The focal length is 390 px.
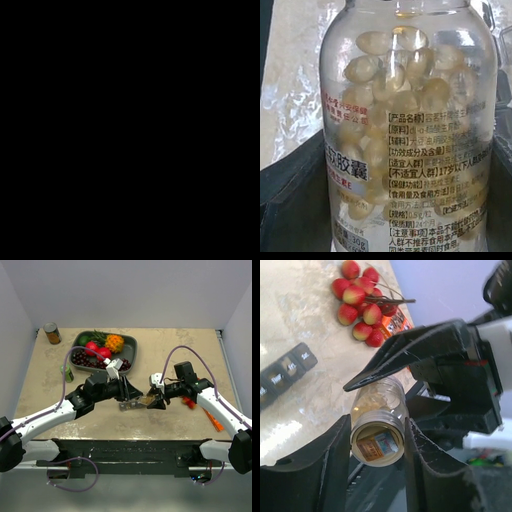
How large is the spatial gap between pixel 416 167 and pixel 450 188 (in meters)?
0.012

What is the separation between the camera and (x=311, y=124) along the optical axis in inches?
12.14

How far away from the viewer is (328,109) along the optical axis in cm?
10.5

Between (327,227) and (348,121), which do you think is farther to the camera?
(327,227)

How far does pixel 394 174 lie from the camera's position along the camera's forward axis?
0.098 m

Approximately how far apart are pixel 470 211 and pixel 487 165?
0.015m

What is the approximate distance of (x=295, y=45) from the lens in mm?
319

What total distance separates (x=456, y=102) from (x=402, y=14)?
25mm

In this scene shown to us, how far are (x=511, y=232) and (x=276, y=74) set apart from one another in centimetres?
25.7

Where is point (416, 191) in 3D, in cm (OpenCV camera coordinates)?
(0.8, 1.6, 10.0)

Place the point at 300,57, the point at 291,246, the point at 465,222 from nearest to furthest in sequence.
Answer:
the point at 291,246
the point at 465,222
the point at 300,57

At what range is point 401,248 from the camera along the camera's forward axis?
10.6 cm

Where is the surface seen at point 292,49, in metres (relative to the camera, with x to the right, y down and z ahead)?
(-0.076, -0.063, 0.319)

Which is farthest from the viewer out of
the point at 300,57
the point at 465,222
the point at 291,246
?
the point at 300,57

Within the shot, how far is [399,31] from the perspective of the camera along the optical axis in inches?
3.54

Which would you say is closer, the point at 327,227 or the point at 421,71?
the point at 421,71

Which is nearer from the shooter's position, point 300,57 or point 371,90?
point 371,90

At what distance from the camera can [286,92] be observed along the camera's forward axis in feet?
1.029

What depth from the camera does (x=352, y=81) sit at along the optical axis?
95 millimetres

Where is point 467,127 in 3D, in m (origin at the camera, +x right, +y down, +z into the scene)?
(0.021, 0.000, 0.099)

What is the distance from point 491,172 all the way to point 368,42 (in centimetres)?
5.7

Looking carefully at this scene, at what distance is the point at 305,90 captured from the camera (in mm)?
313
